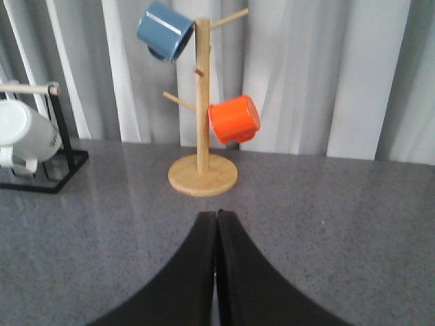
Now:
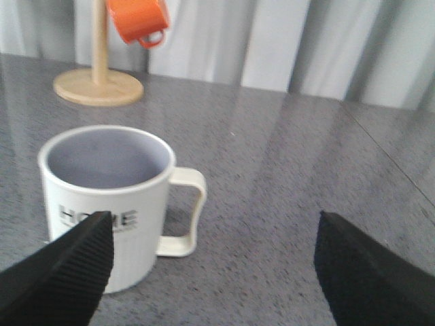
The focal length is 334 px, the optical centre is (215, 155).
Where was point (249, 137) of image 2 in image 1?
[339, 225]
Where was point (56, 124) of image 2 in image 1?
[174, 221]
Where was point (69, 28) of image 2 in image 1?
[174, 116]
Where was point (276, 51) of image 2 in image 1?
[362, 126]
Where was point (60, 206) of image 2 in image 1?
out of view
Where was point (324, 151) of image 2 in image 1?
[416, 240]
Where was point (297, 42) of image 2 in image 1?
[383, 117]
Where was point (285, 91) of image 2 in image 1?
[372, 159]
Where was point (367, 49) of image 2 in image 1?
out of view
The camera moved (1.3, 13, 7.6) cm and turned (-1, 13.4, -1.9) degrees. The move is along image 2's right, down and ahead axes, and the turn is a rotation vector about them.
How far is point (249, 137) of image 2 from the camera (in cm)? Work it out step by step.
Same point in image 1: (339, 225)
Lens distortion: small
With the camera's turn undone = (339, 225) rotated by (1, -13.4, 1.9) degrees = (253, 218)
Shift in y = 218 - 137 = 81 px
Pixels from centre = 218 - 155 = 63 px
Depth = (focal length * move down - pixels from centre * move ahead) / shift = (334 * 13 - 63 * 7.6) / 81 = (4342 - 478.8) / 81 = 3863.2 / 81 = 47.7 cm
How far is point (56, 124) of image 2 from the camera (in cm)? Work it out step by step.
Same point in image 1: (174, 221)
Lens distortion: small
With the camera's turn undone = (174, 221) rotated by (1, -13.4, 1.9) degrees = (89, 216)
Shift in y = 216 - 124 = 92 px
Pixels from centre = 216 - 155 = 61 px
Depth = (focal length * move down - pixels from centre * move ahead) / shift = (334 * 13 - 61 * 7.6) / 92 = (4342 - 463.6) / 92 = 3878.4 / 92 = 42.2 cm
